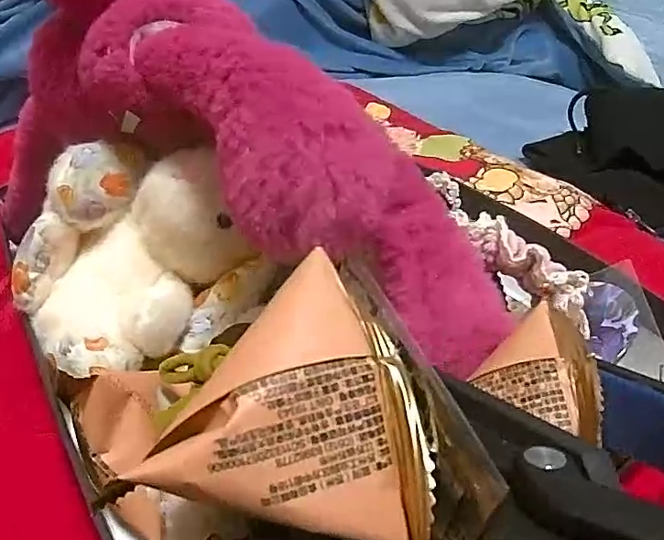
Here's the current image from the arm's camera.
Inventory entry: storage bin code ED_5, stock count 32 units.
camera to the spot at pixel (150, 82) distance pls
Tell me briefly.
155 mm from the camera.

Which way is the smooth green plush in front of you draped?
The big plush draped over the other things is fluffy and magenta, not smooth and green.

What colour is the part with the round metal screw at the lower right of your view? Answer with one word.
Black

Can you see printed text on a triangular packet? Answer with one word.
Yes

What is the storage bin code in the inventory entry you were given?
ED_5

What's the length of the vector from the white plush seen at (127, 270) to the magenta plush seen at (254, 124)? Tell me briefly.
roughly 74 mm

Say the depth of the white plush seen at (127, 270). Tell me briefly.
Depth: 175 mm.

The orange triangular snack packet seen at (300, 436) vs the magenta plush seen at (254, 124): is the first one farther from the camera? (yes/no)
no

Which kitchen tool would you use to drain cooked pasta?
A colander

